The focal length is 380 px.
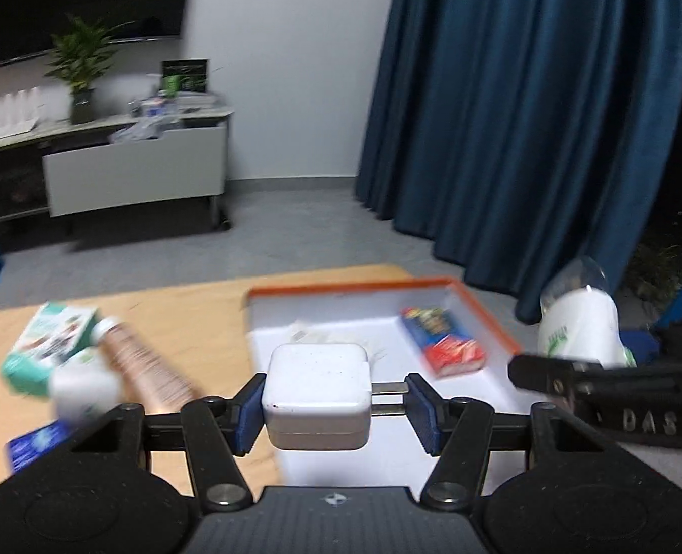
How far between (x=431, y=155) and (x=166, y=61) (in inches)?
44.18

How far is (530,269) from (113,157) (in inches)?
54.26

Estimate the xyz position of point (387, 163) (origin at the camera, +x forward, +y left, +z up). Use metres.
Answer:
(1.593, -0.204, 0.498)

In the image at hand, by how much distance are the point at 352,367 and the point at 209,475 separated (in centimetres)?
8.2

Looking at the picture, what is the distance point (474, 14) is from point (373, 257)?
40.68 inches

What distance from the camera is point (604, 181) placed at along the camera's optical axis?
85.6 centimetres

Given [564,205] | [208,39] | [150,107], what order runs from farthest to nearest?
[208,39], [150,107], [564,205]

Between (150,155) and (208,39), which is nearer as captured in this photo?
(150,155)

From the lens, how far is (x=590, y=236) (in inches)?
35.78

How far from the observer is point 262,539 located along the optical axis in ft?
0.151

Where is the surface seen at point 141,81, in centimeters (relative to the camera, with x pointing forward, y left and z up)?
(122.7, 80.6, 81.0)

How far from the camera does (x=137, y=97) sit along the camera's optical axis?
1.239 meters

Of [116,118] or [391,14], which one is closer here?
[116,118]

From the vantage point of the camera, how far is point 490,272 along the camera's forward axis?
4.179 ft

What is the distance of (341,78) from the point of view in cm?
158.7

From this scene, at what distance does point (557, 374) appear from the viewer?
13.4 cm

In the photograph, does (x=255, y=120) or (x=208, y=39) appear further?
(x=255, y=120)

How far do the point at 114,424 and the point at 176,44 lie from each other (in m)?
1.622

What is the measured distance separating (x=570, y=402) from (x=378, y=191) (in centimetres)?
163.3

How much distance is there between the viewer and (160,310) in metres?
0.366

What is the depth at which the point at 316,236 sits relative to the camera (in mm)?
1458

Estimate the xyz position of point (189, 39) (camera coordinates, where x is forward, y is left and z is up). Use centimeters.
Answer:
(122.3, 61.2, 98.2)

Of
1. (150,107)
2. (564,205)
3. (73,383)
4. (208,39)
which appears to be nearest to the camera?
(73,383)
